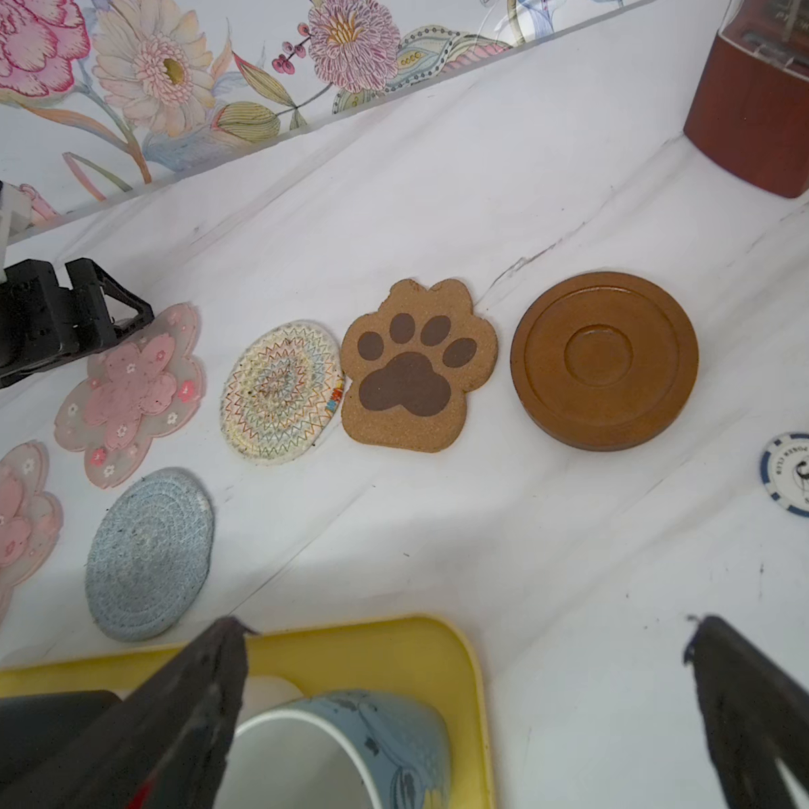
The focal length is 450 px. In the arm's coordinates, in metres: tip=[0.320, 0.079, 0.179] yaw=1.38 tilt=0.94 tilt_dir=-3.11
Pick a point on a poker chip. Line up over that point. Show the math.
Poker chip: pixel (807, 475)
Going straight down, the gripper lands at: (549, 622)
Gap right in the picture ≈ 0.136 m
Gap up in the picture ≈ 0.063 m
Picture right, in the arm's axes = (cos(yaw), sin(yaw)) = (cos(1.38), sin(1.38)) = (0.190, 0.982)
Picture up, in the arm's axes = (-sin(yaw), cos(yaw)) = (-0.982, 0.190)
Move = gap right × picture right + gap up × picture up = 0.136 × (0.190, 0.982) + 0.063 × (-0.982, 0.190) = (-0.036, 0.146) m
Goal = tip + move = (0.320, 0.079) + (-0.036, 0.146) = (0.284, 0.225) m
Distance to move = √((-0.036)² + 0.146²) = 0.150 m
Lined up already (within 0.02 m)? 0.150 ≥ 0.02, so no
